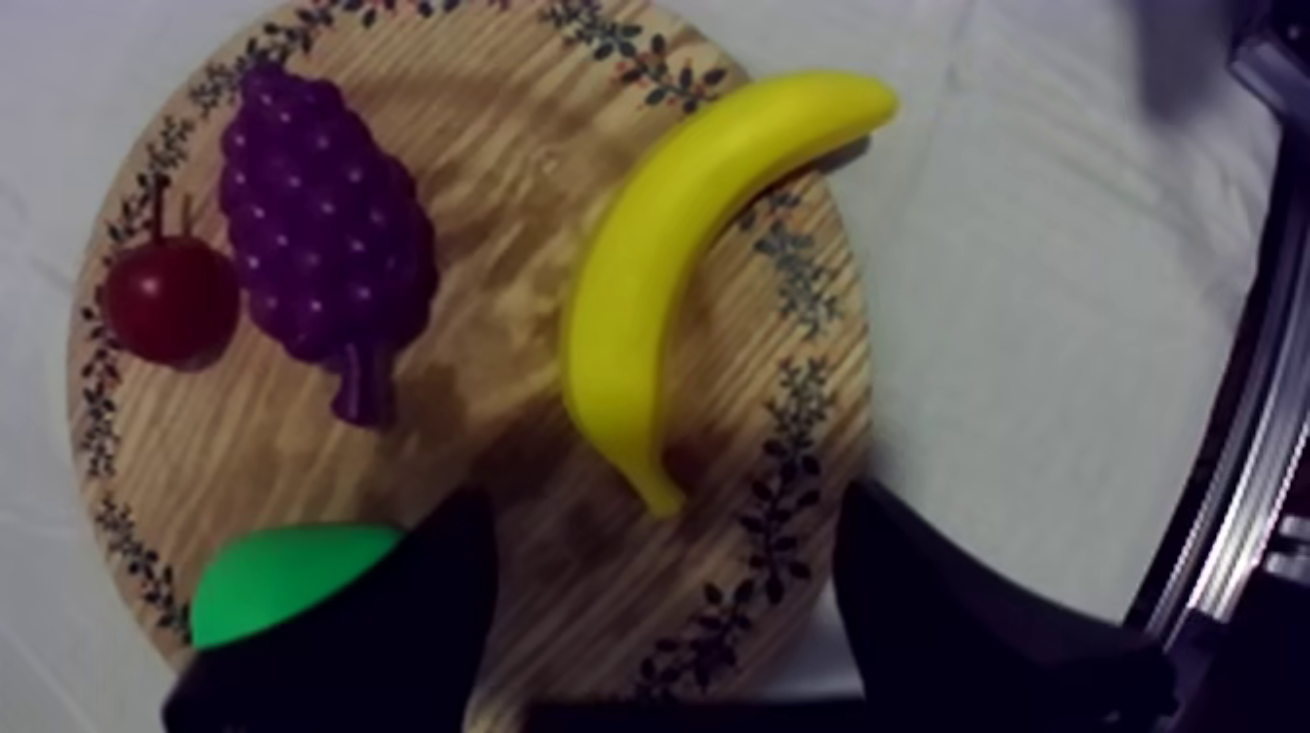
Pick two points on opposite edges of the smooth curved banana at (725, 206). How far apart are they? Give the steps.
Real size: about 13.4 cm
Opposite edges: (595, 447), (798, 73)
Apparent size = sqrt((798 - 595)^2 + (447 - 73)^2) = 426 px
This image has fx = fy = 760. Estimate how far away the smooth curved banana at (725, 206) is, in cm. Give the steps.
Distance = focal length * real size / apparent size = 760 * 13.4 / 426 = 23.9 cm
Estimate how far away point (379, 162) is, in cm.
23.1
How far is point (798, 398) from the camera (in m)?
0.246
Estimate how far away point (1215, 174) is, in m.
0.250
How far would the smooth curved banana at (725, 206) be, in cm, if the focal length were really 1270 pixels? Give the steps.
Distance = focal length * real size / apparent size = 1270 * 13.4 / 426 = 39.9 cm
